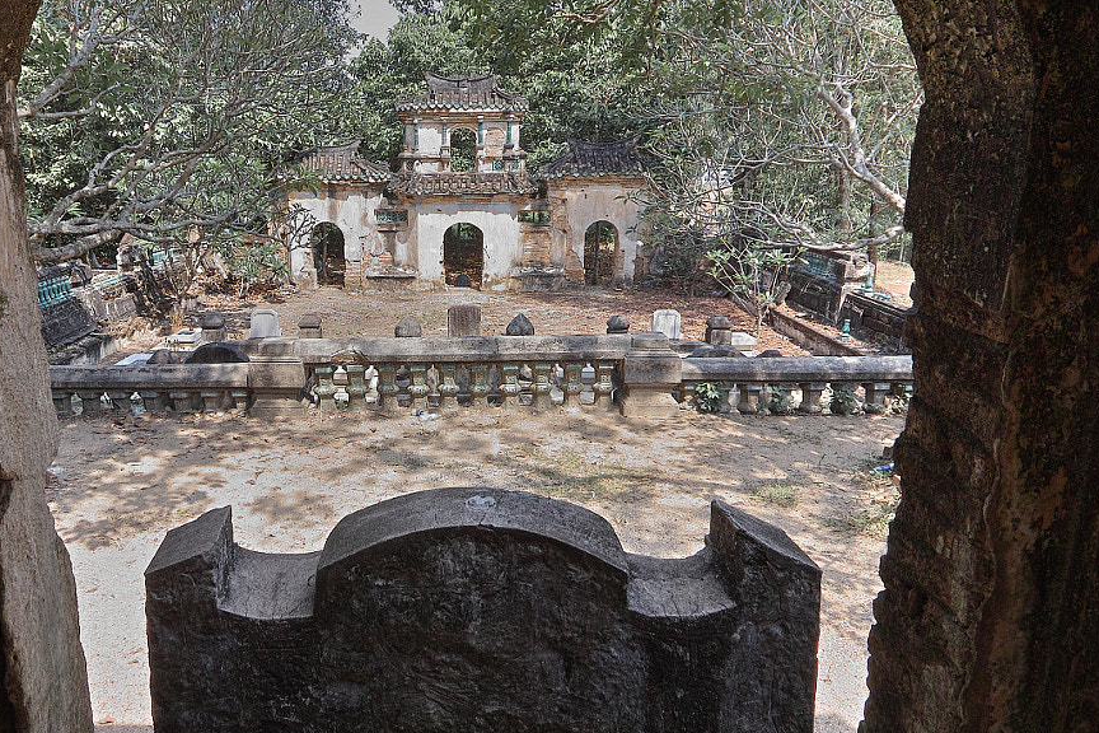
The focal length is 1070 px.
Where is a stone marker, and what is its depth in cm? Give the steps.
Pixel: (506, 658)
Edge pixels: (153, 671), (812, 701)
Size in pixels = √((812 - 153)² + (701 - 671)²) = 660 px
Physical size ≈ 182.4 cm
Distance = focal length × physical size / size in pixels = 1070 × 182.4 / 660 = 295.7 cm
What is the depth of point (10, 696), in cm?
176.2
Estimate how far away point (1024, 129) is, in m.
1.504
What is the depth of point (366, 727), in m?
2.989
